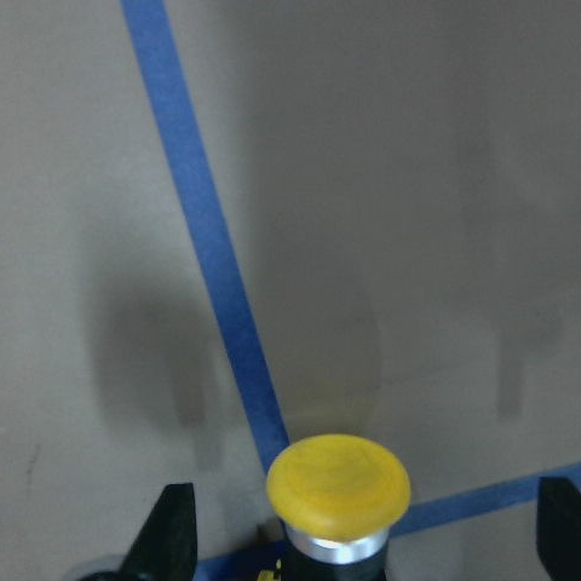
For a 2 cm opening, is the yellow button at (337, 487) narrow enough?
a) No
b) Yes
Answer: a)
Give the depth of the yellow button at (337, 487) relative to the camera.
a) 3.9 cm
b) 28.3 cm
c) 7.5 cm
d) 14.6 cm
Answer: d)
